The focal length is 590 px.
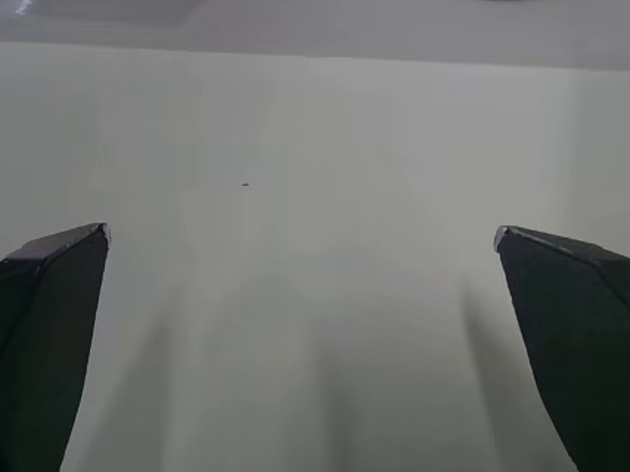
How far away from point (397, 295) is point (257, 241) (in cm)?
4.1

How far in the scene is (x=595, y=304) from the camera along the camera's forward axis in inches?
3.15

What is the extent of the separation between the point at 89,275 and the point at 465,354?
0.282 ft

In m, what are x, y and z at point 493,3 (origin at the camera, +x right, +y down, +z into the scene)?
(0.085, -0.112, 0.283)

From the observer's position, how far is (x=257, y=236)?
0.535 ft

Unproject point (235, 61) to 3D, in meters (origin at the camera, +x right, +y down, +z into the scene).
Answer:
(-0.034, -0.074, 0.241)

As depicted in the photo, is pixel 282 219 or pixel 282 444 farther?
pixel 282 219

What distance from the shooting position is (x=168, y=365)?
13.3cm

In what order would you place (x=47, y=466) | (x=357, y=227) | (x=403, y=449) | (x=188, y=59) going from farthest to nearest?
1. (x=188, y=59)
2. (x=357, y=227)
3. (x=403, y=449)
4. (x=47, y=466)

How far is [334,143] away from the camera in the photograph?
0.646 feet

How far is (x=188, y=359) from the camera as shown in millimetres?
134

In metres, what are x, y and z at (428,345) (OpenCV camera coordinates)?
(0.026, 0.025, 0.138)

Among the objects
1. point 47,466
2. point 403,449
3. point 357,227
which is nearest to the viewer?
point 47,466

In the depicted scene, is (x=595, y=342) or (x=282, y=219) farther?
(x=282, y=219)

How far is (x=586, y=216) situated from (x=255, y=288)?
0.316 feet

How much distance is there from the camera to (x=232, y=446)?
120 millimetres

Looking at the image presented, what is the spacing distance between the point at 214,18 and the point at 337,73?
81mm

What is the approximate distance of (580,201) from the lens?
6.95 inches

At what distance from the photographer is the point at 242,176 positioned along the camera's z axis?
0.184 meters

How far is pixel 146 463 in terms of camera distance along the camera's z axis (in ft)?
0.382

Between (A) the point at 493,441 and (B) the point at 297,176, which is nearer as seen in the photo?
(A) the point at 493,441

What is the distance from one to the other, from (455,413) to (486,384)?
11mm

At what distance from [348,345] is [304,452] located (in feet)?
0.091
